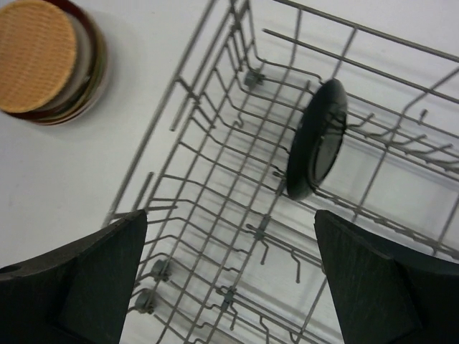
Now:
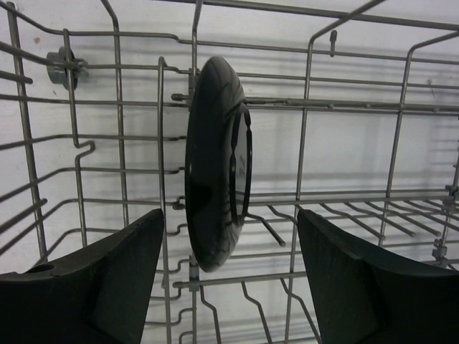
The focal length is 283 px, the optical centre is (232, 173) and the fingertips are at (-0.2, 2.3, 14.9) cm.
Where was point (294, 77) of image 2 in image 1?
[385, 127]
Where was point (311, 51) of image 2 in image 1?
[403, 116]
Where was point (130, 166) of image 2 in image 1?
[261, 135]
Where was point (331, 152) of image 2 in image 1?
[398, 196]
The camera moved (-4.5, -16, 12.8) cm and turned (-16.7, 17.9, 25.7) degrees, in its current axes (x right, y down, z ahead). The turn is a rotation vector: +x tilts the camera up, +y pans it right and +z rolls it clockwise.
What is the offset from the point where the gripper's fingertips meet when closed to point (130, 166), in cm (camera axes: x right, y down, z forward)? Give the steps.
In image 1: (261, 135)
Lens distortion: small
Corrected for the turn = (261, 135) rotated by (16.7, -17.9, -25.7) degrees = (130, 56)
Disparity in y = 56 - 166 = -110 px
Pixels from centre = 56 - 173 = -117 px
Depth = (focal length × move down - pixels from centre × move ahead) / disparity = (283 × (-16) - (-117) × 12.8) / (-110) = (-4528 - (-1497.6)) / (-110) = -3030.4 / (-110) = 27.5 cm
Right of the camera = (x - centre x) × depth / focal length = (130 - 232) × 27.5 / 283 = -9.9 cm
Down from the camera = (y - centre y) × depth / focal length = (166 - 173) × 27.5 / 283 = -0.7 cm
Offset = (right, down, depth) - fingertips = (-9.9, -0.7, 27.5) - (-0.2, 2.3, 14.9) = (-9.7, -3.0, 12.6) cm
Would the fingertips close on that exact spot? no
